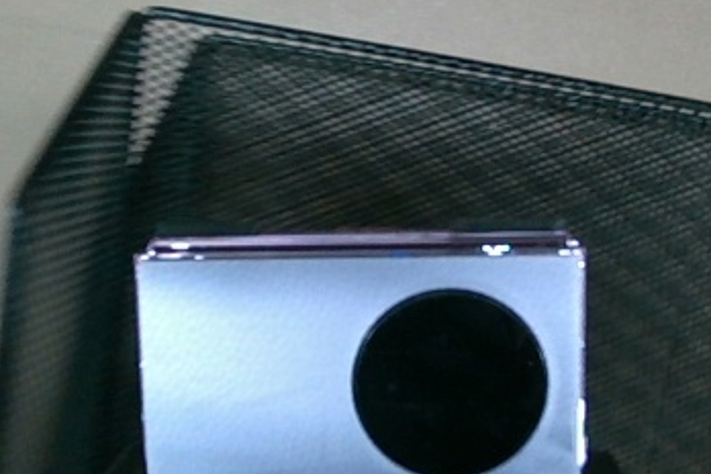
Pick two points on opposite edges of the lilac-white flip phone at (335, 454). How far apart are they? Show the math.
Actual span ≈ 7.7 cm
Edge pixels: (144, 454), (587, 454)
Apparent span = 587 - 144 = 443 px
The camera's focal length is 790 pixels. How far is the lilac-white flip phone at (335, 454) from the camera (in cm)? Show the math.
Depth = focal length × actual span / apparent span = 790 × 7.7 / 443 = 13.7 cm
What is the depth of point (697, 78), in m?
0.299
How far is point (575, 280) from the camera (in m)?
0.138
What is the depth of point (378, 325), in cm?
13.6
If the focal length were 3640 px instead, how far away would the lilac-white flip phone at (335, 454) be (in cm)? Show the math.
Depth = focal length × actual span / apparent span = 3640 × 7.7 / 443 = 63.3 cm
